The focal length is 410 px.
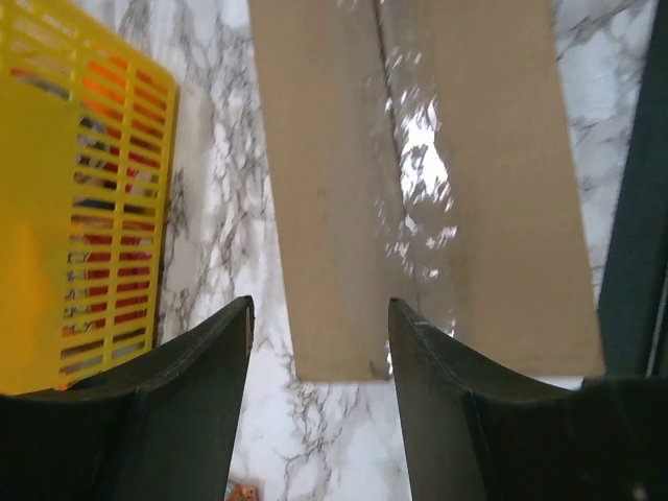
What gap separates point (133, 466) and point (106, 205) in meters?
0.339

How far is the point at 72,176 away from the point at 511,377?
344 mm

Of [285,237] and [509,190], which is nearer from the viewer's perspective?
[509,190]

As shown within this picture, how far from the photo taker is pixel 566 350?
7.85 inches

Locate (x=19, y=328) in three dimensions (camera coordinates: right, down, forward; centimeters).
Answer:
(-22.6, 5.2, 28.7)

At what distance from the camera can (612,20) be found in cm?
26.6

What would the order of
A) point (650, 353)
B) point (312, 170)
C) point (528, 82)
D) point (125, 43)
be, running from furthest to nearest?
point (125, 43) → point (650, 353) → point (312, 170) → point (528, 82)

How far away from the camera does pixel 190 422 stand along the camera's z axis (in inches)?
3.36

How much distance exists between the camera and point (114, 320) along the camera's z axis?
0.372 metres

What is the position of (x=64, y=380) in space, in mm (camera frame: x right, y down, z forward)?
(-221, 101, 327)

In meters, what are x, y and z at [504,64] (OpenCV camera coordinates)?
(0.083, -0.095, 0.201)

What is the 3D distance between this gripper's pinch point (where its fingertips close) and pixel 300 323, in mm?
95

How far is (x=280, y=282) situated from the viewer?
369 millimetres

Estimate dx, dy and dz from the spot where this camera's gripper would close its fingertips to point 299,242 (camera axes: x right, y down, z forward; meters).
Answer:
(-0.016, -0.026, 0.092)

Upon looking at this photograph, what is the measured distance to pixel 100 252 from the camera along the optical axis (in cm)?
34.8

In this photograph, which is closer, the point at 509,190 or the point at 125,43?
the point at 509,190

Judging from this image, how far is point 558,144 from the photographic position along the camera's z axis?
0.648 feet

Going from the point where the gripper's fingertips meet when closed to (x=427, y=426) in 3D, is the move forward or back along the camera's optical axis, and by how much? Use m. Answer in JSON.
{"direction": "back", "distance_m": 0.064}

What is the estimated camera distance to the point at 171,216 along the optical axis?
0.420m

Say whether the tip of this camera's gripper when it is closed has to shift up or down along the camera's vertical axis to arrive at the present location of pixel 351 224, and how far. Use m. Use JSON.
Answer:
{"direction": "up", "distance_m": 0.036}

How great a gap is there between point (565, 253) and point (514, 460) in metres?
0.176

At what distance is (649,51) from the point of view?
0.847 feet

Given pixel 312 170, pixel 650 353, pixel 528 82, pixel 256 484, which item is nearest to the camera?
pixel 528 82

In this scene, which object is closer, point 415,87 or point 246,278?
point 415,87

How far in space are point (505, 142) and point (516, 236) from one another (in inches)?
1.88

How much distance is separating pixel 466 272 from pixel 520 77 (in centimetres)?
10.1

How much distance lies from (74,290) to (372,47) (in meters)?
0.291
